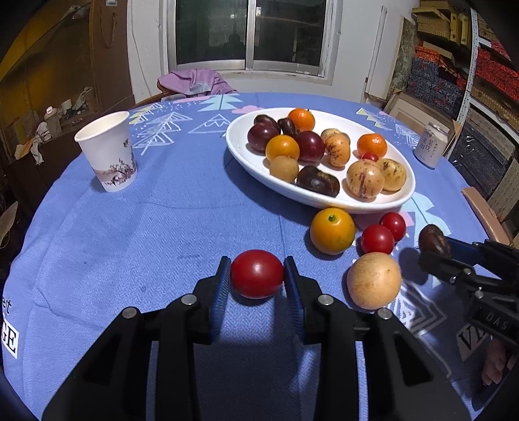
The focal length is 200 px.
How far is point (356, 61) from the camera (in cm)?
97.7
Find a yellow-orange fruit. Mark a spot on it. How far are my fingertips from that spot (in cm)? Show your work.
Where the fingertips would meet: pixel (256, 265), depth ≈ 13.1 cm
Yellow-orange fruit: pixel (331, 231), depth ≈ 13.7 cm
Forward = object depth - fingertip depth = 13.7 - 13.1 = 0.6 cm
Right of the fingertips ≈ 5.5 cm
Down from the fingertips ≈ -2.2 cm
Total distance = √(forward² + right² + down²) = √(0.6² + 5.5² + (-2.2)²) = 6.0 cm
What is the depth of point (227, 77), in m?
1.065
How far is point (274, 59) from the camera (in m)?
1.083
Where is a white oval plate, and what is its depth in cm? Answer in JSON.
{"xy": [324, 201], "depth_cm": 15.0}
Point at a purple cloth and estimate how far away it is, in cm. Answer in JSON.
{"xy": [195, 81], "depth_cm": 82.4}
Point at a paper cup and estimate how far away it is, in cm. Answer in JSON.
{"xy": [109, 150], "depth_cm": 16.4}
